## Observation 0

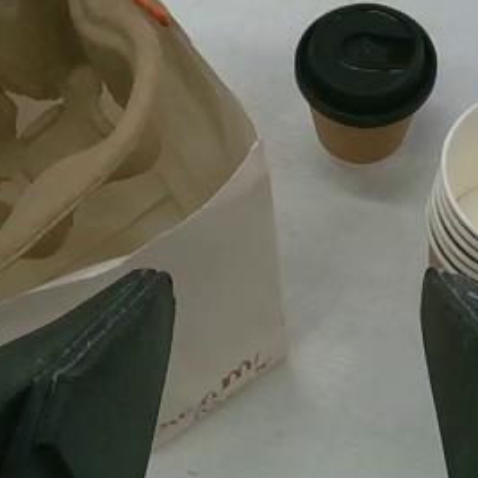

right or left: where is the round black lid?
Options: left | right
right
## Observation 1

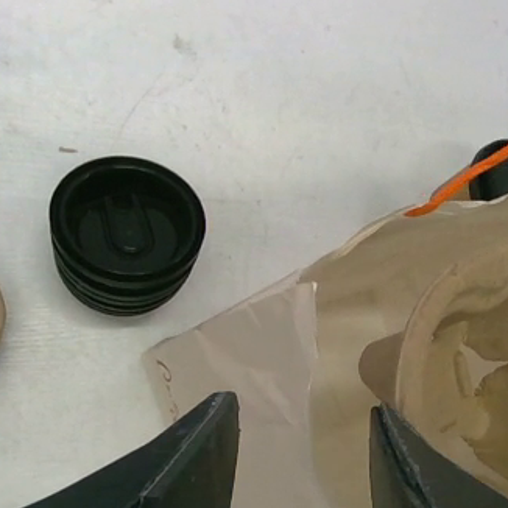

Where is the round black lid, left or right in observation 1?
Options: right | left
left
